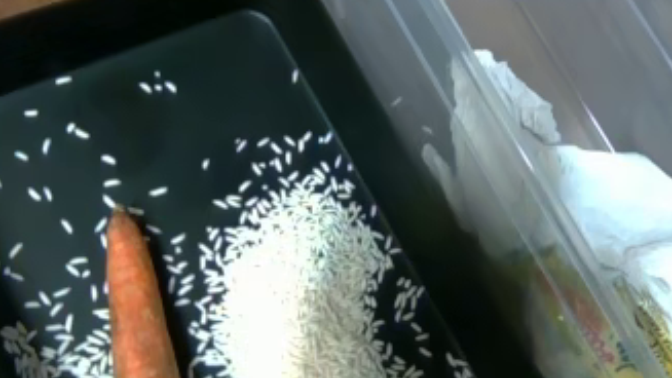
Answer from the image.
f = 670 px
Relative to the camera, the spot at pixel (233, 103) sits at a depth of 32 cm.
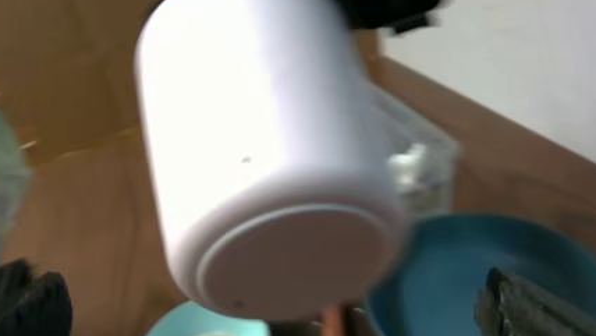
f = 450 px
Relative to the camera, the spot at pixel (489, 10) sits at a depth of 68 cm.
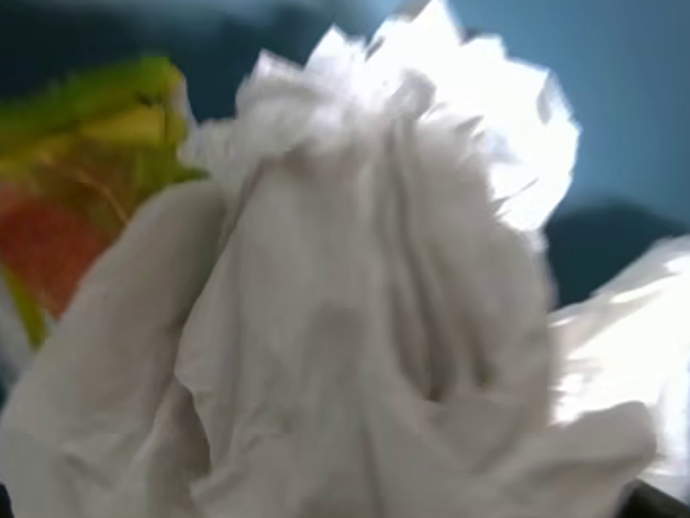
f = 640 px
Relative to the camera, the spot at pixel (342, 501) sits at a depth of 8 cm.
